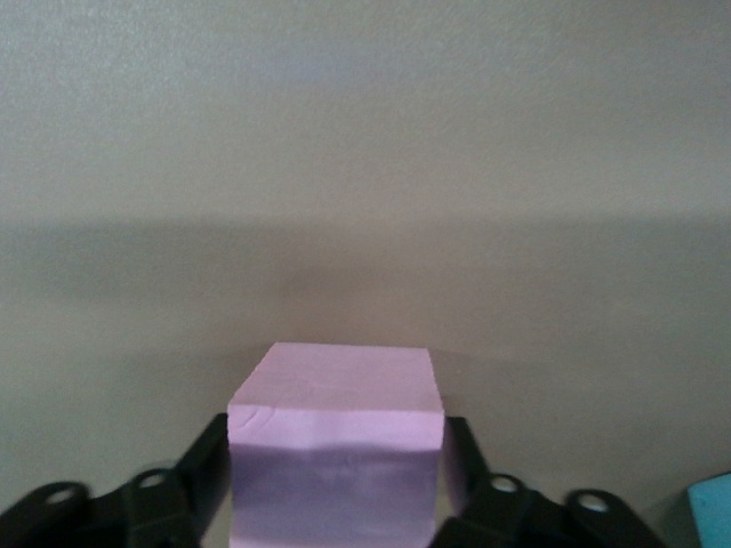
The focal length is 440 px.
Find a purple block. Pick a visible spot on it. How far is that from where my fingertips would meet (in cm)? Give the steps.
Where the fingertips would meet: at (341, 446), depth ≈ 16.4 cm
Purple block: at (336, 427), depth ≈ 12.4 cm
Ahead = object depth - fingertip depth = 12.4 - 16.4 = -4.0 cm
Right of the fingertips ≈ 0.1 cm
Down from the fingertips ≈ -2.1 cm
Total distance = √(ahead² + right² + down²) = √((-4.0)² + 0.1² + (-2.1)²) = 4.5 cm
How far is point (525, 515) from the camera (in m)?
0.10
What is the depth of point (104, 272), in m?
0.17
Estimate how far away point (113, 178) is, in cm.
15.8
